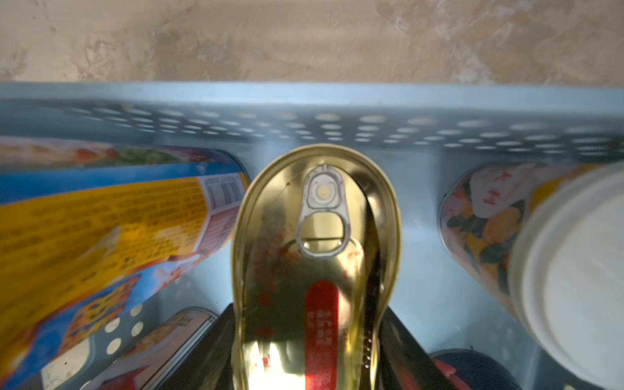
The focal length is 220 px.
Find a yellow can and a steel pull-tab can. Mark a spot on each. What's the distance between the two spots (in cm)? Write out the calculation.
Yellow can: at (317, 230), depth ~ 7.9 cm
Steel pull-tab can: at (323, 198), depth ~ 7.9 cm
Gap in the image plane ~ 1.1 cm
Depth gap = 7.9 - 7.9 = 0.0 cm
Distance = sqrt(gap in the image plane**2 + depth gap**2) = sqrt(1.1**2 + 0.0**2) = 1.1 cm
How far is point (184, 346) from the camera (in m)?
0.141
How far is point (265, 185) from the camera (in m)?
0.079
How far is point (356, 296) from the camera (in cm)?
7.9
